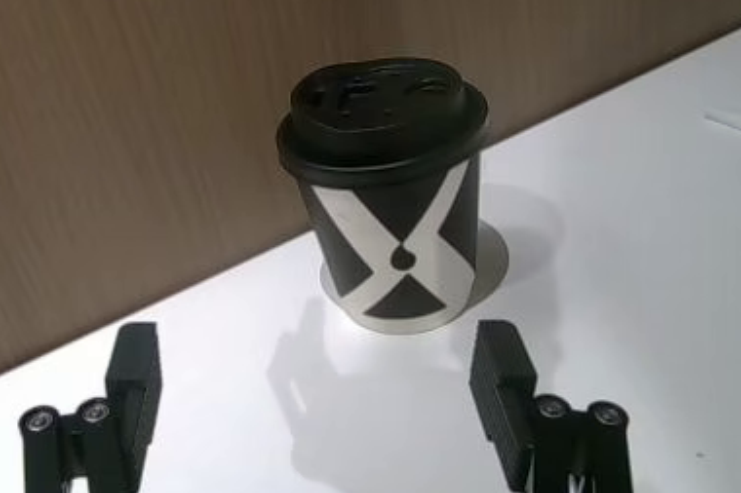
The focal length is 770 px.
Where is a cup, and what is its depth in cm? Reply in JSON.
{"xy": [379, 137], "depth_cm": 29.2}
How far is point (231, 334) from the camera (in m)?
0.372
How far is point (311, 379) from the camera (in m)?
0.334
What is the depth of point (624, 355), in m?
0.308
